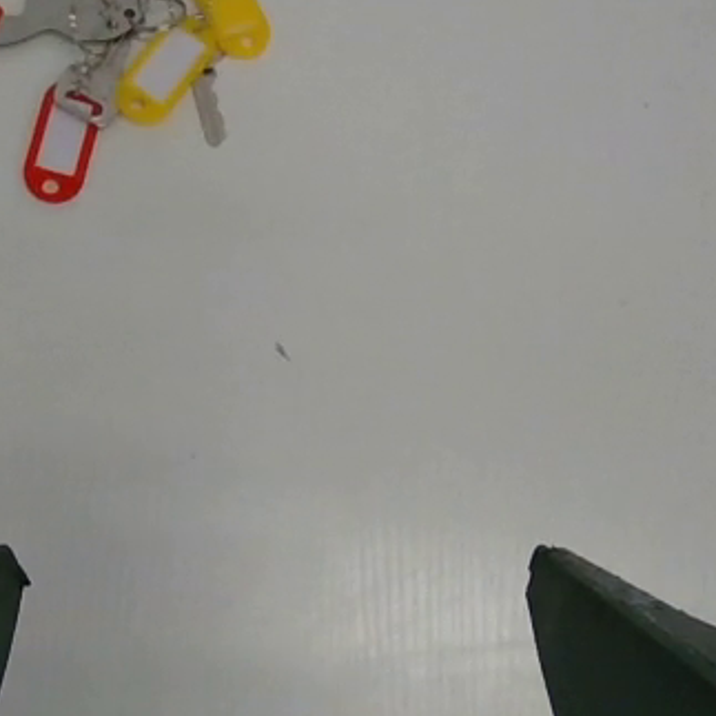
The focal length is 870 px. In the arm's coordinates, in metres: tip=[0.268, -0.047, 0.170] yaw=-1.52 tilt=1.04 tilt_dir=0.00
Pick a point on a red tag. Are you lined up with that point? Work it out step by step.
Red tag: pixel (60, 147)
Going straight down, the gripper lands at: (239, 582)
Gap right in the picture ≈ -0.067 m
Gap up in the picture ≈ 0.161 m
Picture right, in the arm's axes = (cos(yaw), sin(yaw)) = (cos(-1.52), sin(-1.52)) = (0.051, -0.999)
Picture up, in the arm's axes = (-sin(yaw), cos(yaw)) = (0.999, 0.051)
Move = gap right × picture right + gap up × picture up = -0.067 × (0.051, -0.999) + 0.161 × (0.999, 0.051) = (0.157, 0.075) m
Target = tip + move = (0.268, -0.047) + (0.157, 0.075) = (0.425, 0.028) m
Length of the move = √(0.157² + 0.075²) = 0.174 m
Lined up (within 0.02 m)? 0.174 ≥ 0.02, so no
